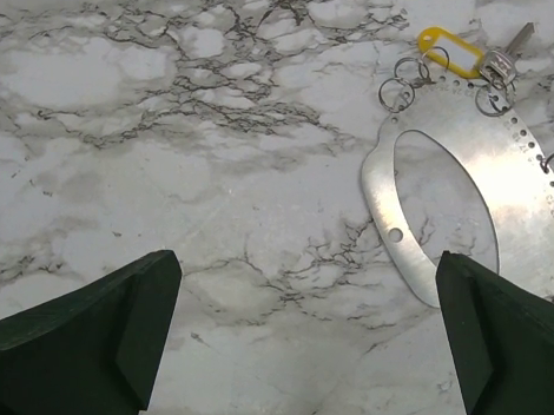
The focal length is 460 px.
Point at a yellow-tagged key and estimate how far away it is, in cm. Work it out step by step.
Location: (461, 58)
Endpoints: (420, 34), (476, 66)
Span in pixels = √((476 - 420)² + (66 - 34)²) = 64 px
Real span ≈ 4.4 cm
Distance from the camera = focal length · real span / span in pixels = 460 · 4.4 / 64 = 31.6 cm
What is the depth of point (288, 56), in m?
0.311
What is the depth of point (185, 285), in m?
0.289
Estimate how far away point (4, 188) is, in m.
0.298
